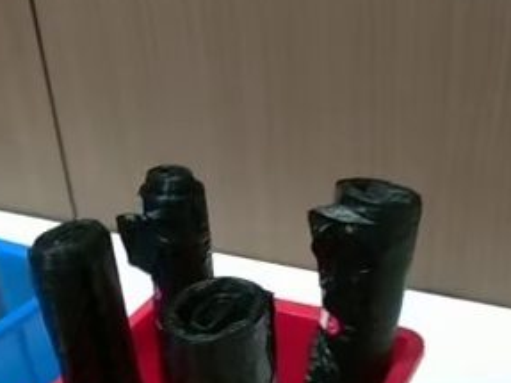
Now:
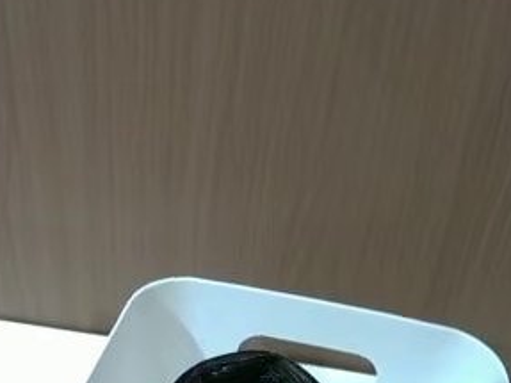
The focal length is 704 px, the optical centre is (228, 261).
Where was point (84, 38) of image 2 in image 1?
out of view
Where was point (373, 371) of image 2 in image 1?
out of view
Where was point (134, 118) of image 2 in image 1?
out of view
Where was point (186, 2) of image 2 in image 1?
out of view
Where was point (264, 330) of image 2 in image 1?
out of view
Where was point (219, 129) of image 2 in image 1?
out of view
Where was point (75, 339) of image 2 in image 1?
out of view
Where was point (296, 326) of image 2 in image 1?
out of view
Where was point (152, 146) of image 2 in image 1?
out of view
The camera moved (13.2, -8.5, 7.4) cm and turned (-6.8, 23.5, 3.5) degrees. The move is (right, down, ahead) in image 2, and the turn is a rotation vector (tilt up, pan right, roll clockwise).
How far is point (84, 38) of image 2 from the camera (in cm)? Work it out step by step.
Same point in image 1: out of view, so can't triangulate
Depth by eye ≈ 39.4 cm
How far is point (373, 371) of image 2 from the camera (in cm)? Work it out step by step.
Same point in image 1: out of view, so can't triangulate
Depth by eye ≈ 48.9 cm
